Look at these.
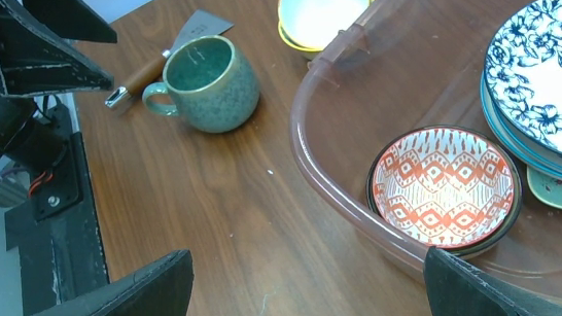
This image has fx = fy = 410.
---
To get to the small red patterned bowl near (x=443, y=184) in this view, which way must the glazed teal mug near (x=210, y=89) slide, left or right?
right
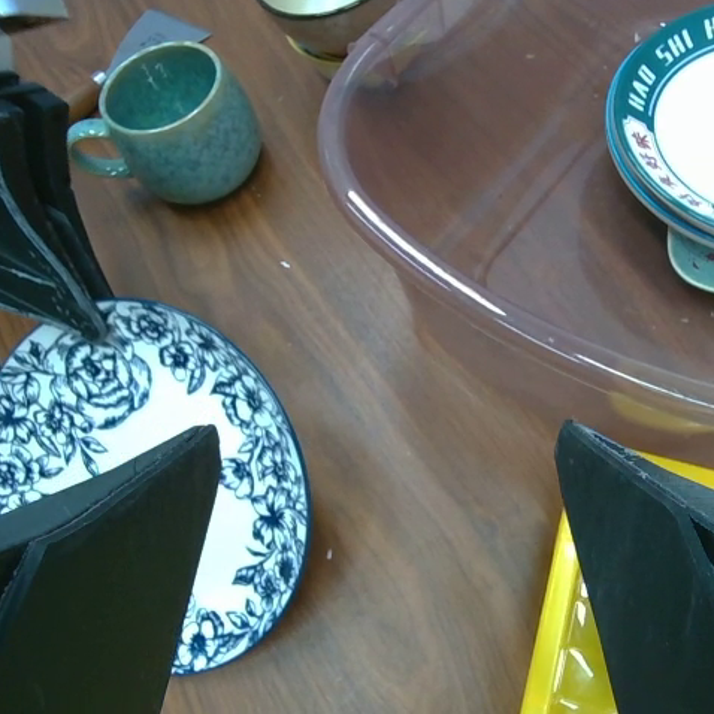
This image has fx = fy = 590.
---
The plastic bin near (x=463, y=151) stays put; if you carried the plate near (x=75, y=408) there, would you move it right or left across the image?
right
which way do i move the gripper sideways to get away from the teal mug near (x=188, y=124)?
right
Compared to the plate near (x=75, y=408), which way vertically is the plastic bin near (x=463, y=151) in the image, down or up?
up
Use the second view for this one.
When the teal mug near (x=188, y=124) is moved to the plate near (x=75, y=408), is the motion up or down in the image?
down
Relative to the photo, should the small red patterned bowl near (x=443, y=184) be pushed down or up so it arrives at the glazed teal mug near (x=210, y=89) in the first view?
up
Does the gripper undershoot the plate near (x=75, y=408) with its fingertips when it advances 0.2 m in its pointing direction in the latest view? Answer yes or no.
no
